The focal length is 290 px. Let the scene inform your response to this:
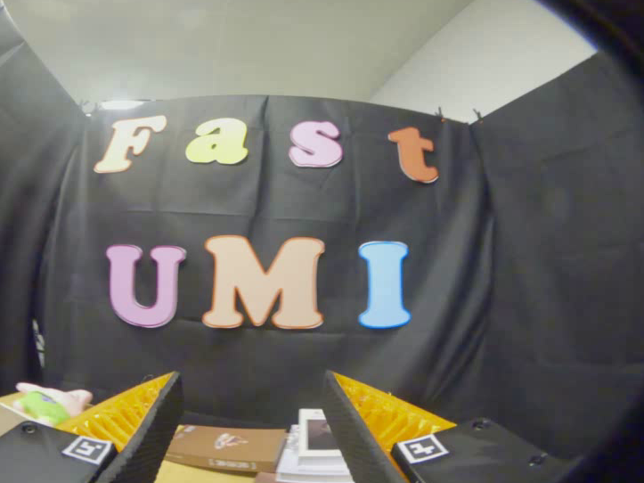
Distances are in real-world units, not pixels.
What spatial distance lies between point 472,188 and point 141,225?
50.74 inches

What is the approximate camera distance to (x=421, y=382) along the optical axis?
829 mm

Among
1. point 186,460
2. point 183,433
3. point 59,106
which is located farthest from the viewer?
point 59,106

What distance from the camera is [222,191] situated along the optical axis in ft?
3.264

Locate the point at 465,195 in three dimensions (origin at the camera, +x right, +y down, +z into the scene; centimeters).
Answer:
(57.9, -21.4, 105.9)

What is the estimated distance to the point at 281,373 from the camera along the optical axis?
0.827 metres

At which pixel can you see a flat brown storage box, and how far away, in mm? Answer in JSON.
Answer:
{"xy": [226, 448], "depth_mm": 436}

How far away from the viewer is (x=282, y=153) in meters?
1.088

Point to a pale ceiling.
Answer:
(238, 29)

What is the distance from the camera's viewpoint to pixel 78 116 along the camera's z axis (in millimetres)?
947

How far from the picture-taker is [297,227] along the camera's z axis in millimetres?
985

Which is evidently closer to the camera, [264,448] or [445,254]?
[264,448]

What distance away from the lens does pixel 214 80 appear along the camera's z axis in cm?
221.4

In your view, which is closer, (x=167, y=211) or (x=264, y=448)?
(x=264, y=448)

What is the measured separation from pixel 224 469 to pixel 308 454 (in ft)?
0.580

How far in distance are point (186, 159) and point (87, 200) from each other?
477 mm

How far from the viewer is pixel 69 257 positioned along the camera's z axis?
0.821 metres

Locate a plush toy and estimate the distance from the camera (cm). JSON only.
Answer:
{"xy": [49, 404], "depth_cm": 34.2}

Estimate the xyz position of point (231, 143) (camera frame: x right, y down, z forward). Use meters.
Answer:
(-0.344, -0.460, 1.073)

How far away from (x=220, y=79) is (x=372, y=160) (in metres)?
2.089
